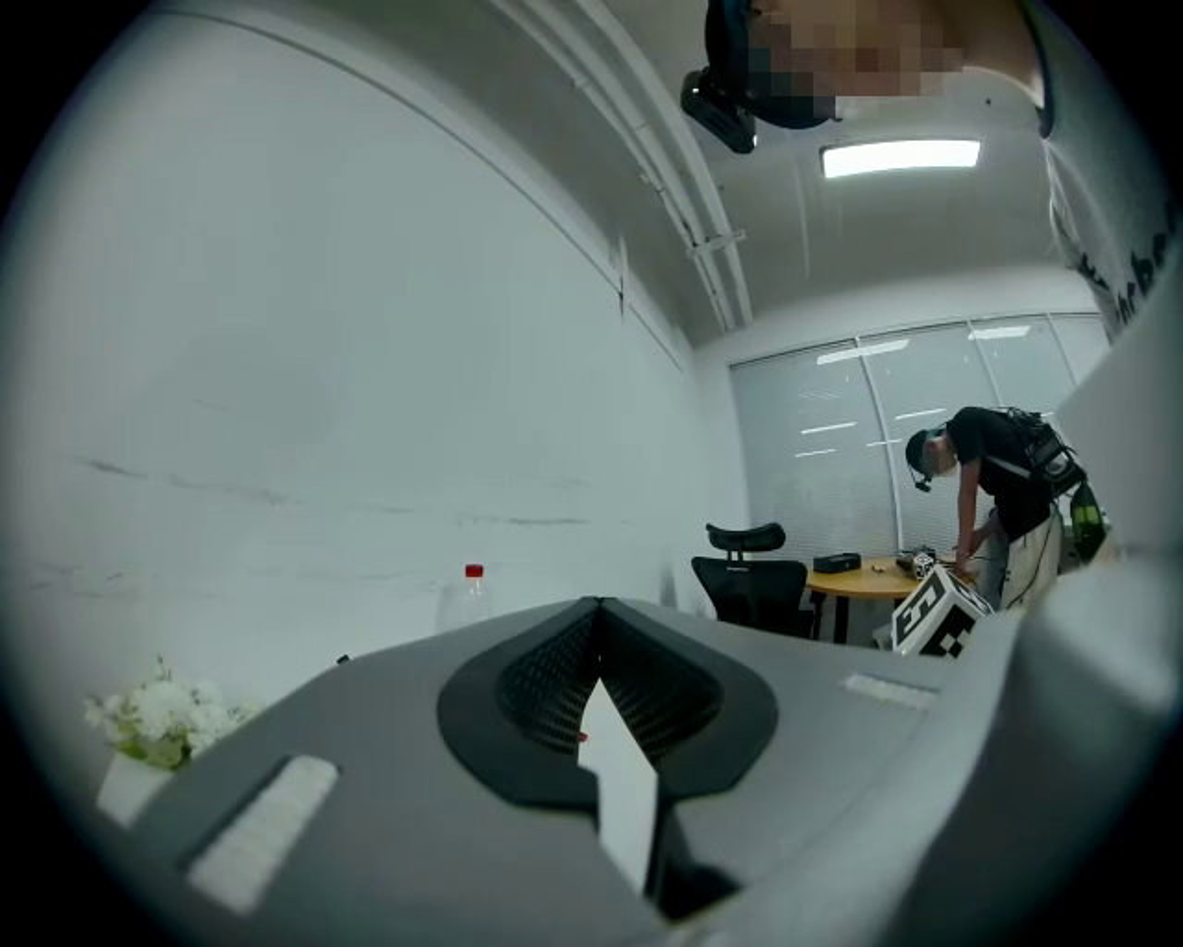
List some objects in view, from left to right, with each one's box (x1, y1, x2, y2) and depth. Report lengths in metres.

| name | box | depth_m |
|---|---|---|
| clear plastic bottle | [436, 564, 492, 633] | 0.439 |
| black office chair | [691, 523, 815, 638] | 1.021 |

